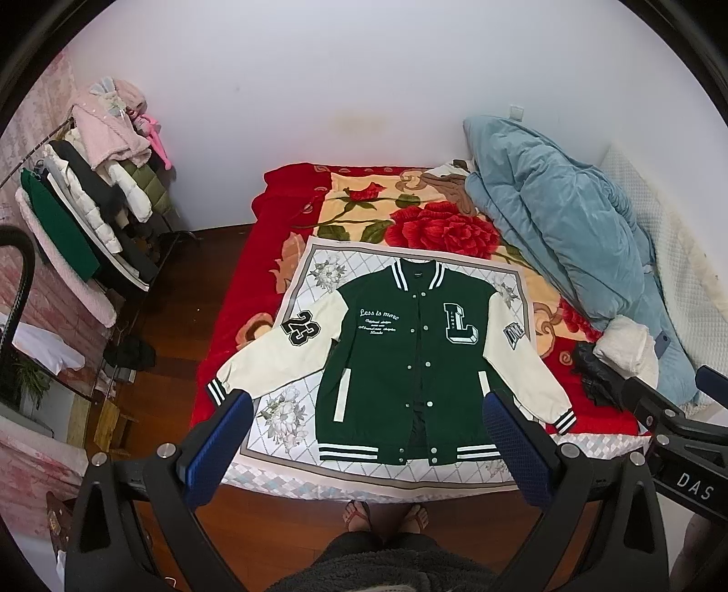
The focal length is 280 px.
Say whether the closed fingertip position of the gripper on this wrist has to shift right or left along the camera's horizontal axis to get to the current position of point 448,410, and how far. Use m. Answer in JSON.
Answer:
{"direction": "right", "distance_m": 0.182}

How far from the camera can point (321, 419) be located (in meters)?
0.580

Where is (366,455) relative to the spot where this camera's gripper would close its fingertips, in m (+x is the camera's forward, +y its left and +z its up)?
(0.406, -0.004, -0.272)

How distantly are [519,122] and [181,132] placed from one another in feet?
5.458

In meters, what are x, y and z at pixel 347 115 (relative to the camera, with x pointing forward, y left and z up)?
(0.993, 0.076, 0.817)

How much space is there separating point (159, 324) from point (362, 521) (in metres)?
1.540

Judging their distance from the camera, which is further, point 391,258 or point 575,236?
point 391,258

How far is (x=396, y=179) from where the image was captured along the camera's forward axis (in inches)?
43.96

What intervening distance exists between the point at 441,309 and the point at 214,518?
3.836ft

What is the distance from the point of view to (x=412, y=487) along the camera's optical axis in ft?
1.667

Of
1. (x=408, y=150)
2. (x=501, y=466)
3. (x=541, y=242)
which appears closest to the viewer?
(x=501, y=466)

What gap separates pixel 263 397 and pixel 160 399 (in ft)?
3.321

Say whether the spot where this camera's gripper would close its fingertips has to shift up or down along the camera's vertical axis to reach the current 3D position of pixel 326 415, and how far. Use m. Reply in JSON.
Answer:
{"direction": "down", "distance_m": 0.199}

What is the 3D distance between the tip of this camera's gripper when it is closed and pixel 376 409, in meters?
0.491

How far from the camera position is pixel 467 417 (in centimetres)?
55.8

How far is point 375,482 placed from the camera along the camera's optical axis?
52.0 cm

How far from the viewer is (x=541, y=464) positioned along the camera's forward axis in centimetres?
6.8

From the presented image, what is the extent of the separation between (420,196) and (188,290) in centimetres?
144.7

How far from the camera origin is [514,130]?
0.752m

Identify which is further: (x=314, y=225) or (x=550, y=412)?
(x=314, y=225)

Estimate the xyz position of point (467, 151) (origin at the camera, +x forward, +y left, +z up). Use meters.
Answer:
(1.047, -0.450, 0.693)

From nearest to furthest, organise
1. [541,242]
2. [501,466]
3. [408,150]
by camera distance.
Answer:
[501,466], [541,242], [408,150]

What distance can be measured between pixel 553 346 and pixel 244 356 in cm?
84.6

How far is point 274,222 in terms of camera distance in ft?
3.300

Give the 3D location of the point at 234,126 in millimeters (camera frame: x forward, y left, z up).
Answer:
(1056, 640, 886)

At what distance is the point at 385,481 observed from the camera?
518 mm

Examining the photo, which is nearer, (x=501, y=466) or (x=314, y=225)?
(x=501, y=466)
